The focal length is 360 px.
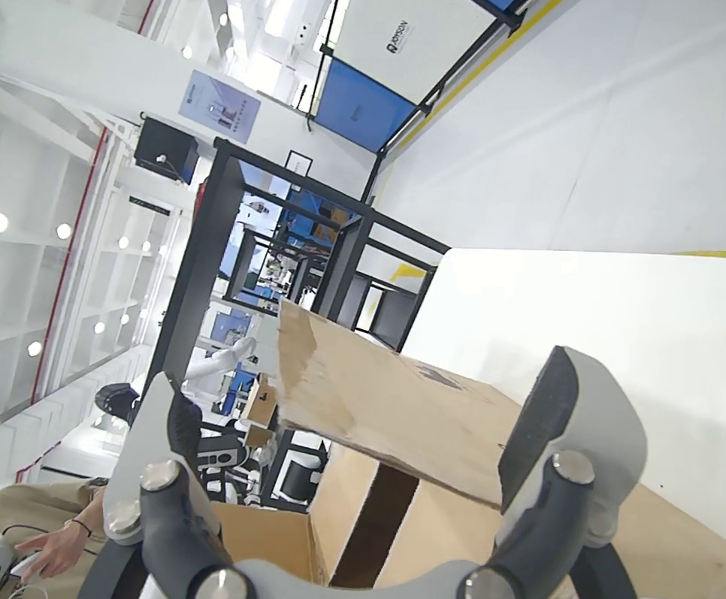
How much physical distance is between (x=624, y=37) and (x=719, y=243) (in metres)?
1.10

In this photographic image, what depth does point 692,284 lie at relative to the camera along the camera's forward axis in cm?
26.1

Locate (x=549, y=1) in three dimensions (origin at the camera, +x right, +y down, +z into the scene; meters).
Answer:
(1.107, -1.784, 2.170)

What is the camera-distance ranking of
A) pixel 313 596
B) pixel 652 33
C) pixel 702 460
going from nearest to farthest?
pixel 313 596 < pixel 702 460 < pixel 652 33

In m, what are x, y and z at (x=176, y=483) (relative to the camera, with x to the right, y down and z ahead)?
(-0.038, 0.038, 0.072)

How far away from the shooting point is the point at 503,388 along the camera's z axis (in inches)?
16.78

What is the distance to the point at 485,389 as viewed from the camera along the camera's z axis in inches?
15.22

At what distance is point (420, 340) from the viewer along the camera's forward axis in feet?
2.26

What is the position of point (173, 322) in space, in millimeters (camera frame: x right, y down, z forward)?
(-410, 57, 789)

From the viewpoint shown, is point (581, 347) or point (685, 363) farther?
point (581, 347)

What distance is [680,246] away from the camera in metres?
0.89

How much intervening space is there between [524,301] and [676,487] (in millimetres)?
259

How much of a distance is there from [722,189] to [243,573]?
1.25 metres

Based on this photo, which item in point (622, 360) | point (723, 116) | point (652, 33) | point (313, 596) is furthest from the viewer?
point (652, 33)

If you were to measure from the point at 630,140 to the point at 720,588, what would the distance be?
4.664ft

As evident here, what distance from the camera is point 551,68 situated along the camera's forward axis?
186.3 centimetres

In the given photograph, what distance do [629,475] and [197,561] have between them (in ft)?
0.27

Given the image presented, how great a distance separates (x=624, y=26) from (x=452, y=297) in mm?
1626

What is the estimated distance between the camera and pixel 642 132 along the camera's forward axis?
1.16 metres

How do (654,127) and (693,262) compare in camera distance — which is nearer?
(693,262)

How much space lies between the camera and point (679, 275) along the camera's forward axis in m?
0.27

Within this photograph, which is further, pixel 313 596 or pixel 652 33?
pixel 652 33

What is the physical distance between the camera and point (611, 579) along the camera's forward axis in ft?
0.21
